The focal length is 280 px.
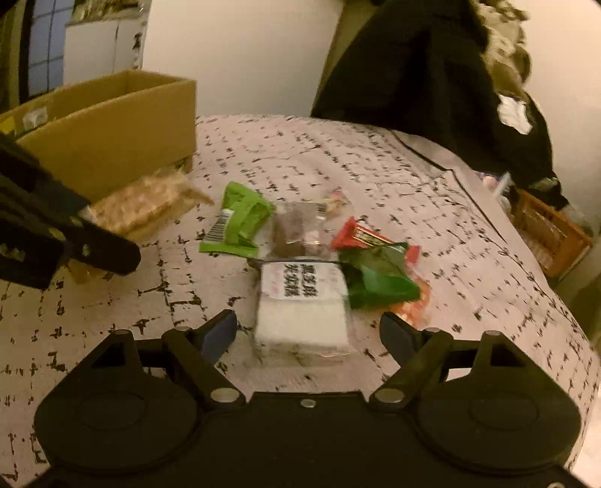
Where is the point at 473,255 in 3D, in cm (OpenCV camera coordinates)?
(17.4, 0.8, 26.0)

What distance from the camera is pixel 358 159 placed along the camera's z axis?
35.2cm

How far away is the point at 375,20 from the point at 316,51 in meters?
1.016

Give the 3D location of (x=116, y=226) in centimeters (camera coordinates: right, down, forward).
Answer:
(-9.5, -1.1, 11.6)

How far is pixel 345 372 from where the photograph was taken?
0.481 feet

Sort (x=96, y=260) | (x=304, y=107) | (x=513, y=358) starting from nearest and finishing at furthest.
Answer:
(x=513, y=358) < (x=96, y=260) < (x=304, y=107)

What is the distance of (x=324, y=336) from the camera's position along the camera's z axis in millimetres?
144

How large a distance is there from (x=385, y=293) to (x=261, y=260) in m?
0.087

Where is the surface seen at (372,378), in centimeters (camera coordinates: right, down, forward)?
(3.7, 7.5, 14.6)

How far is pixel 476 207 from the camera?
343mm

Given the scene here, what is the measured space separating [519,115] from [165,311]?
615mm

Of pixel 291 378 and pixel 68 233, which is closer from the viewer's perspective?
pixel 68 233

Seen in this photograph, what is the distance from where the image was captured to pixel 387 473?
0.035 metres

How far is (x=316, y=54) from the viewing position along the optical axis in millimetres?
1216

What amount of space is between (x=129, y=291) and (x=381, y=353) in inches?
6.54

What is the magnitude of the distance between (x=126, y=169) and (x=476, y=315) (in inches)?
12.16

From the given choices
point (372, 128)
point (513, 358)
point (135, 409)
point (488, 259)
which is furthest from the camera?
point (372, 128)

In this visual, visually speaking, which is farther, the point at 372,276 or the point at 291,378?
the point at 372,276

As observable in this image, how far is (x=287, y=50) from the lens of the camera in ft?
3.747

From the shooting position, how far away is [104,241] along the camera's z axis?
0.103 meters

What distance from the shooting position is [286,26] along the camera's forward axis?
104.4 cm

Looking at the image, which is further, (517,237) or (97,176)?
(517,237)

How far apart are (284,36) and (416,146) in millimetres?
1115
